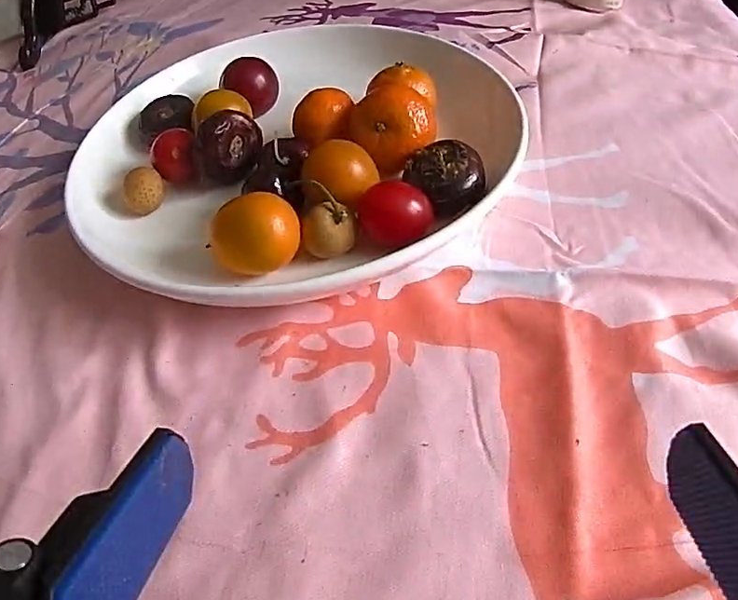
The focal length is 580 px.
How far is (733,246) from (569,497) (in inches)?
6.40

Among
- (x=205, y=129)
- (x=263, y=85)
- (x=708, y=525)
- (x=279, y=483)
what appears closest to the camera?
(x=708, y=525)

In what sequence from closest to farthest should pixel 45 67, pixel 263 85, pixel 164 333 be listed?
pixel 164 333 < pixel 263 85 < pixel 45 67

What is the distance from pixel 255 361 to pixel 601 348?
142 millimetres

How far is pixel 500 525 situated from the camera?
7.07 inches

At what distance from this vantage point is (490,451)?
0.20 metres

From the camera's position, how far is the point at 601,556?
16.6 centimetres

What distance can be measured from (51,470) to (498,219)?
9.39 inches

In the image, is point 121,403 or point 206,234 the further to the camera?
point 206,234

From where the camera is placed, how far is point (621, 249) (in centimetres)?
25.7

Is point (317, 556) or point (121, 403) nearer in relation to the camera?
point (317, 556)

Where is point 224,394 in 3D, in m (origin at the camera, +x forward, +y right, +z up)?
(0.226, -0.059, -0.038)

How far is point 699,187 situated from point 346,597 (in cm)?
27.1

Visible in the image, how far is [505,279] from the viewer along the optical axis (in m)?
0.25

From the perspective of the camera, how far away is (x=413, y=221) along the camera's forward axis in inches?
9.65

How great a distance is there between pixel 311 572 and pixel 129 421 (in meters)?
0.10

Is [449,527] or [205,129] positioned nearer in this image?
[449,527]

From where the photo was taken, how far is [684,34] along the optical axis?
1.366 ft

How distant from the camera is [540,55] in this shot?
1.278 ft

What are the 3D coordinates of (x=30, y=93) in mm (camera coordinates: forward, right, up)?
(457, -332, 190)

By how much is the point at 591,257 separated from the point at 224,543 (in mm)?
201

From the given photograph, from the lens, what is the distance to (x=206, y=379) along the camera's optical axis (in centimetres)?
23.1

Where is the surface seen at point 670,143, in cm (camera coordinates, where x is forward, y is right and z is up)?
(31.0, 18.5, 9.6)
